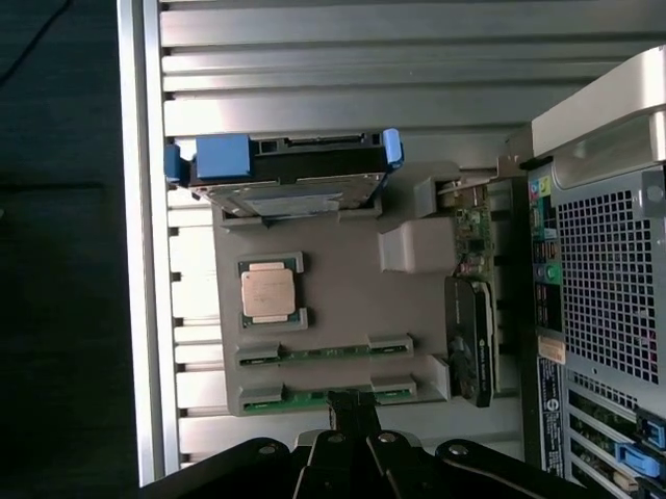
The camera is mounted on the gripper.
Operator: Say which is nearer to the lens: the point at column 478, row 26 or the expansion card at column 470, row 343.
Robot: expansion card at column 470, row 343
Operator: Give me the depth of the processor chip at column 269, row 291. In centimetres, please. Number only.
Robot: 33.9
Operator: is the camera less than 11 cm away from the hard drive at column 286, row 166
Yes or no?
Robot: no
Operator: 50 cm — is the point at column 595, row 308 closer than that to the camera? Yes or no?
Robot: yes
Operator: If you measured straight from the processor chip at column 269, row 291 to the point at column 444, row 374 with a ruler, what would you get (centimetres)? Number only.
Robot: 15.6
Operator: What's the distance from my viewpoint to the point at column 339, row 130 (centimetres)? Number only.
Robot: 36.5
Operator: What is the distance between the camera and the point at column 521, row 52 (centimetres)? Number only.
Robot: 37.1
Operator: I want to know how far the point at column 264, row 308 is from the camera. In centimetres, please. Number only.
Robot: 33.9
